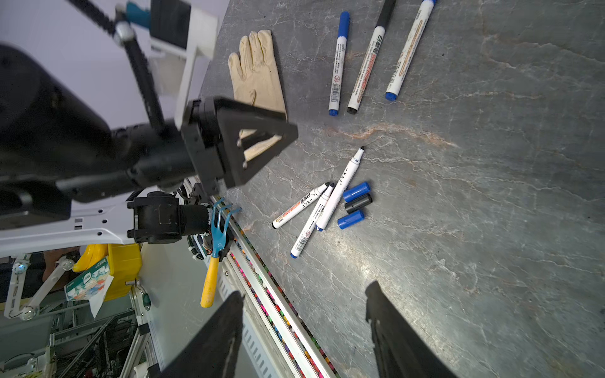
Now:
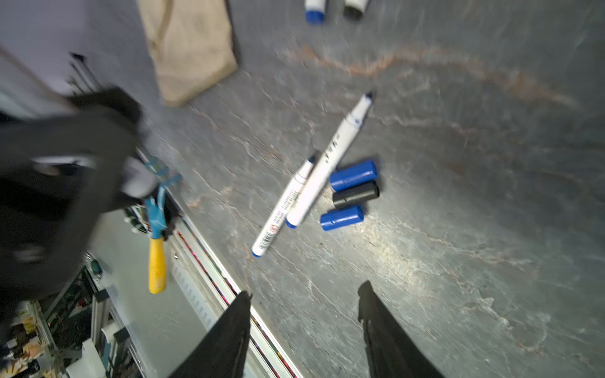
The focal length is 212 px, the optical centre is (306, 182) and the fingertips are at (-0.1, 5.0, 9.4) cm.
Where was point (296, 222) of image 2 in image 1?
[322, 226]
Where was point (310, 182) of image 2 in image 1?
[331, 198]
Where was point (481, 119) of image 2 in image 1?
[418, 156]
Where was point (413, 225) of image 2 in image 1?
[393, 219]
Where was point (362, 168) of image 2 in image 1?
[361, 186]
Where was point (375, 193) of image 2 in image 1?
[369, 200]
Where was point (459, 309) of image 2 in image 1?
[427, 271]
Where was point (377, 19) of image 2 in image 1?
[364, 113]
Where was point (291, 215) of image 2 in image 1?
[319, 221]
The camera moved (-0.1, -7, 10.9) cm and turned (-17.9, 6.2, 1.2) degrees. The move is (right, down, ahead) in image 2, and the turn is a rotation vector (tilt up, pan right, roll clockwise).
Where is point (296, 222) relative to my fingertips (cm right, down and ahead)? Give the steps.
Same point in image 1: (322, 226)
Lens distortion: small
With the camera's turn undone = (322, 226) rotated by (17.9, -6.2, -1.2) degrees = (299, 159)
Parallax in y = 159 - 222 = -63 px
Pixels from centre = 159 - 182 = -23 px
Depth = (focal length * move down - pixels from centre * move ahead) / parallax = (212 * (-7) - (-23) * 10.9) / (-63) = (-1484 - (-250.7)) / (-63) = -1233.3 / (-63) = 19.6 cm
Right of the camera: about -0.9 cm
Down from the camera: about 3.5 cm
Offset = (right, down, depth) - fingertips = (-0.9, 3.5, 19.6) - (-0.1, 5.0, 9.4) = (-0.8, -1.5, 10.2) cm
Would closing now pinch that exact spot? no
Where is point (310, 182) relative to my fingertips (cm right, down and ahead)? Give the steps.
Same point in image 1: (331, 198)
Lens distortion: small
With the camera's turn undone = (331, 198) rotated by (17.9, -6.2, -1.2) degrees = (308, 131)
Parallax in y = 131 - 182 = -51 px
Pixels from centre = 131 - 182 = -51 px
Depth = (focal length * move down - pixels from centre * move ahead) / parallax = (212 * (-7) - (-51) * 10.9) / (-51) = (-1484 - (-555.9)) / (-51) = -928.1 / (-51) = 18.2 cm
Right of the camera = (x - centre x) * depth / focal length = (310 - 306) * 18.2 / 212 = 0.3 cm
Down from the camera = (y - centre y) * depth / focal length = (182 - 182) * 18.2 / 212 = 0.0 cm
Offset = (right, down, depth) - fingertips = (0.3, 0.0, 18.2) - (-0.1, 5.0, 9.4) = (0.4, -5.0, 8.8) cm
Would closing now pinch that exact spot? no
